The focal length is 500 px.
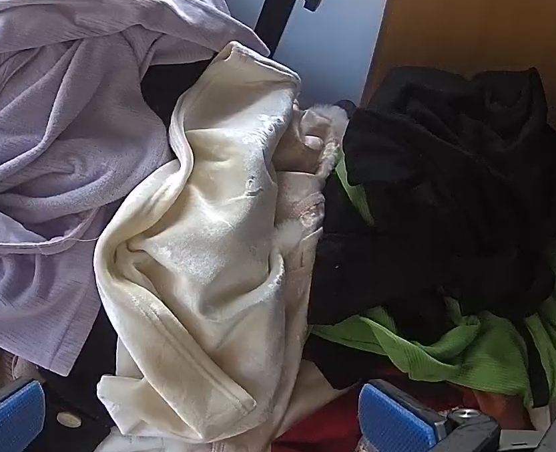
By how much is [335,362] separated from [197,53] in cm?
34.3

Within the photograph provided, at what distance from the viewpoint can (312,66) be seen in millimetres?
1278

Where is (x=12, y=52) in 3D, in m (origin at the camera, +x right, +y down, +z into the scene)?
(-0.235, -0.163, 0.386)

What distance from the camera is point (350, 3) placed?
1.099m

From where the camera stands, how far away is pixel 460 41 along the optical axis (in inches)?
23.42

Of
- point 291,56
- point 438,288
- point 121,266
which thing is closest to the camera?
point 121,266

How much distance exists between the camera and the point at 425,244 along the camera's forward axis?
1.490ft

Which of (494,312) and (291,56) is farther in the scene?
(291,56)

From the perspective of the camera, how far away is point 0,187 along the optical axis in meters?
0.381

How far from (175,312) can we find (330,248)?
0.528ft

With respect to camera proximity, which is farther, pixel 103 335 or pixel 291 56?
pixel 291 56

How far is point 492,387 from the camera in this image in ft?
1.360

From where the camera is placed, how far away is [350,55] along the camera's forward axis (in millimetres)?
1207

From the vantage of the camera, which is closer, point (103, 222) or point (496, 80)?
point (103, 222)

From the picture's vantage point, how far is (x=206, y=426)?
39.0cm

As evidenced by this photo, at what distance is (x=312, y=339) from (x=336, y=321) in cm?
4.4

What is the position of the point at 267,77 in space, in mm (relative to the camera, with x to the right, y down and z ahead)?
(-7, -154, 503)

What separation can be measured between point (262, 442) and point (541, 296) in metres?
0.306

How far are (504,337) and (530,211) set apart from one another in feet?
0.396

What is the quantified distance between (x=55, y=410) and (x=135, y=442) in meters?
0.083

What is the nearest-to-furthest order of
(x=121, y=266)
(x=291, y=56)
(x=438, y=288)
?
1. (x=121, y=266)
2. (x=438, y=288)
3. (x=291, y=56)

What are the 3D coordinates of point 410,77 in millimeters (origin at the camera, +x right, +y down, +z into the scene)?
(142, -156, 496)

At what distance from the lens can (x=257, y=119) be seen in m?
0.468
